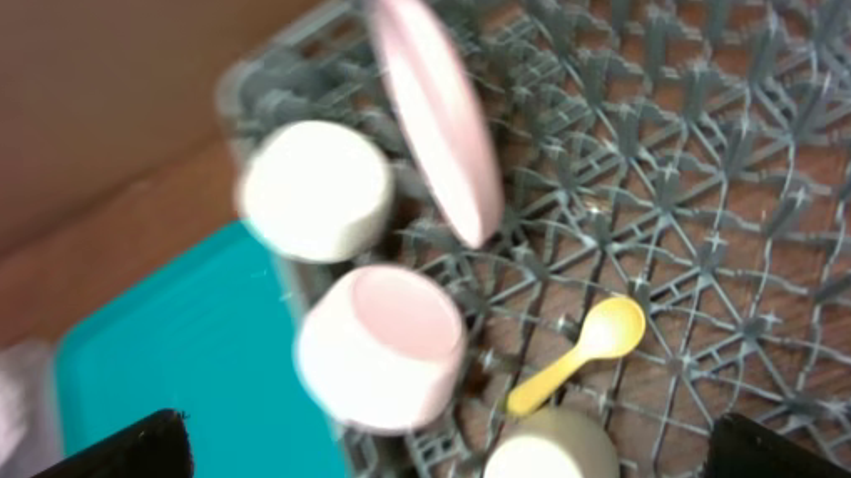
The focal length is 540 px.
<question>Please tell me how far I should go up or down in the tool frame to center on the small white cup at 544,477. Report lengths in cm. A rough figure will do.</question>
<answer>16 centimetres down</answer>
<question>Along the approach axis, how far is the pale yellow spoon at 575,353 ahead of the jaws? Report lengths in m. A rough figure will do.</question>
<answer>approx. 0.22 metres</answer>
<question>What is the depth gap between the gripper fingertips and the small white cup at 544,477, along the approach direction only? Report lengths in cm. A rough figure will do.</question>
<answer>approx. 14 centimetres</answer>
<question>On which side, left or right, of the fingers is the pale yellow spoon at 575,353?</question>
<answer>right</answer>
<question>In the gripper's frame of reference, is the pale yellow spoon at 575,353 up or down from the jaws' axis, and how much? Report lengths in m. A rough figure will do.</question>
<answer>0.14 metres down</answer>
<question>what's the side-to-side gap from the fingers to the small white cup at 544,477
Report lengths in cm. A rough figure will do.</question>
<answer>5 centimetres right</answer>
